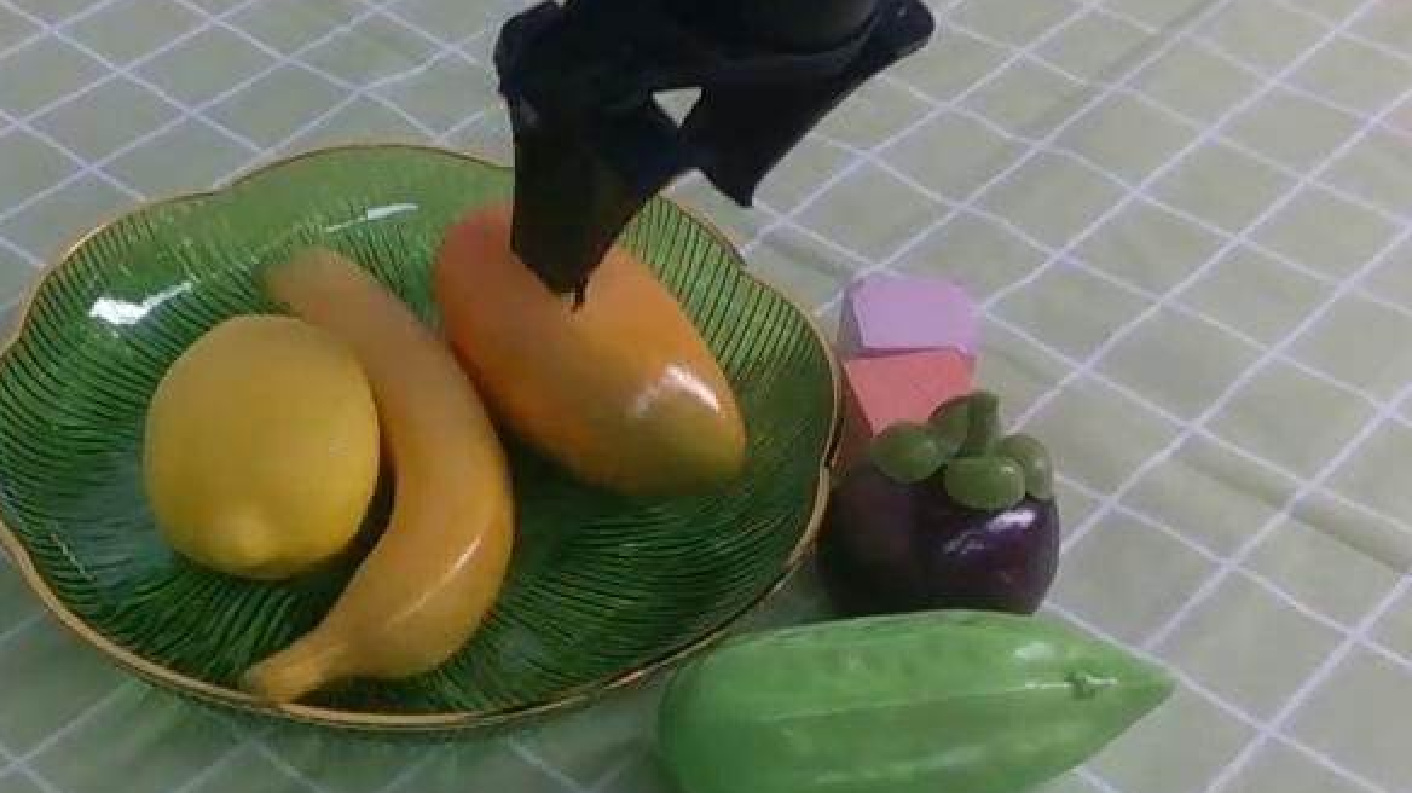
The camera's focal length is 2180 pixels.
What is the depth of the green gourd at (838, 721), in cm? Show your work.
Physical size ≈ 13.5 cm
Edge pixels: (657, 740), (1174, 686)
Apparent size = √((1174 − 657)² + (740 − 686)²) = 520 px
Distance = focal length × physical size ÷ apparent size = 2180 × 13.5 ÷ 520 = 56.6 cm
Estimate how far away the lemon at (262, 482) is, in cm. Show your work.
Physical size ≈ 7.5 cm
Edge pixels: (262, 315), (262, 579)
Apparent size = 579 − 315 = 264 px
Distance = focal length × physical size ÷ apparent size = 2180 × 7.5 ÷ 264 = 61.9 cm
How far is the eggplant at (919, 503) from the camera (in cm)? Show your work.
Physical size ≈ 5.9 cm
Edge pixels: (829, 505), (1054, 502)
Apparent size = √((1054 − 829)² + (505 − 502)²) = 225 px
Distance = focal length × physical size ÷ apparent size = 2180 × 5.9 ÷ 225 = 57.2 cm
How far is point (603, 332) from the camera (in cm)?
61.0
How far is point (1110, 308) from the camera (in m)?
0.730
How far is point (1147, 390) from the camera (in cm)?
70.5
